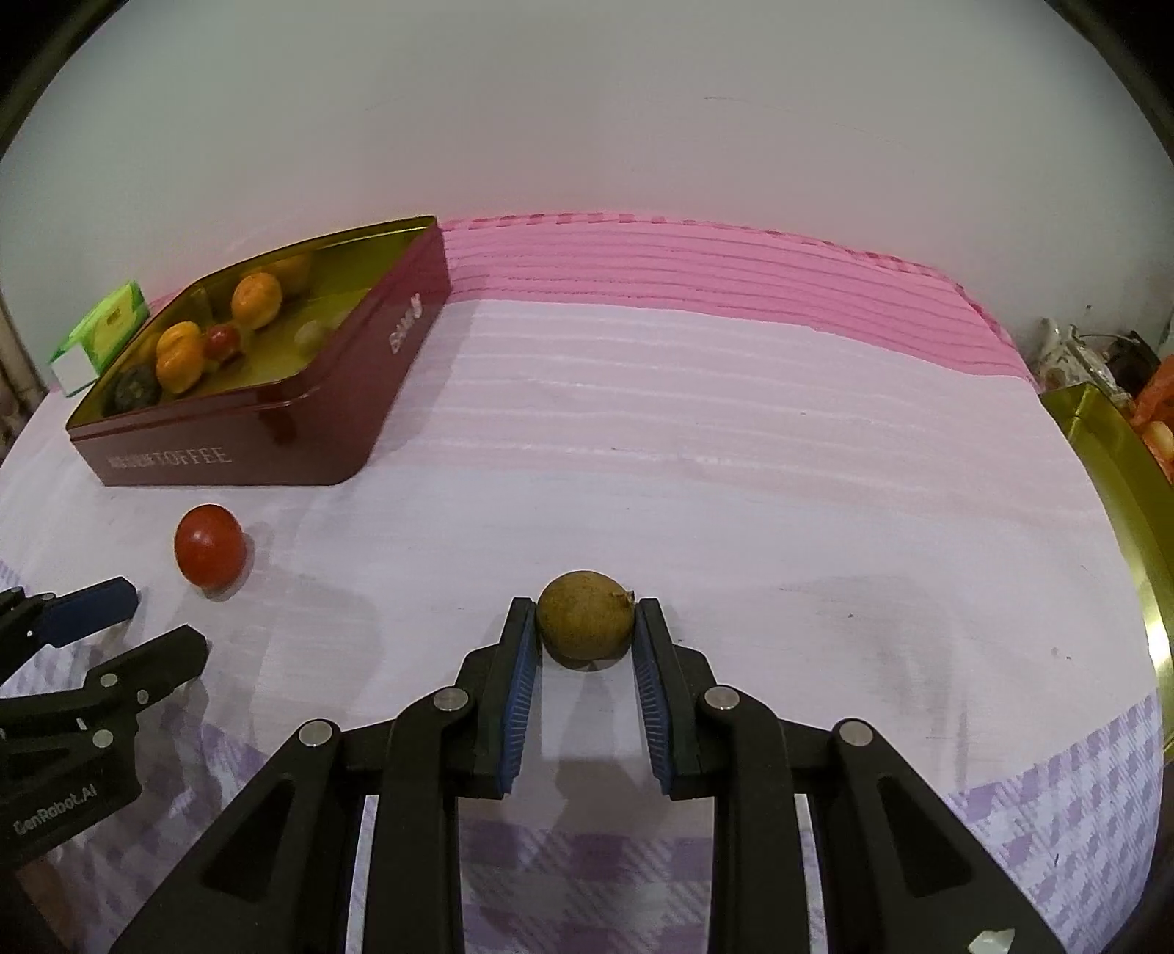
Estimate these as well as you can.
Prompt: What's the camera depth reading for the small brown round fruit seen at (585,610), in centimetres?
Response: 11.0 centimetres

Prompt: Hey, how wide's the small brown round fruit seen at (585,610), in centimetres?
Response: 2.5 centimetres

Prompt: What's the camera's distance to the red fruit seen at (210,538), in centimetres?
Response: 11.9 centimetres

